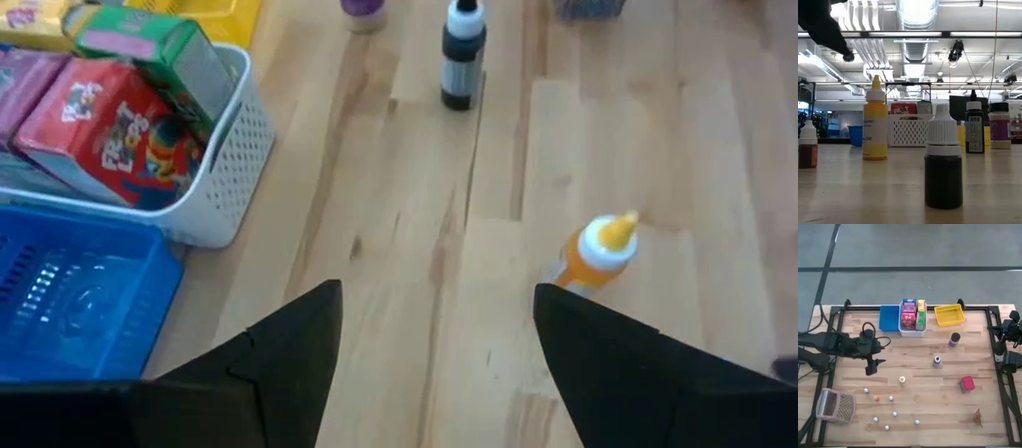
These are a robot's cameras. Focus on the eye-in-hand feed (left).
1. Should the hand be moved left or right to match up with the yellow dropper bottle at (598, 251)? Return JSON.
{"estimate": "right"}
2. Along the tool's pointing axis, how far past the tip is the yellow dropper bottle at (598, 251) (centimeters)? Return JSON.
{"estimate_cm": 10.1}
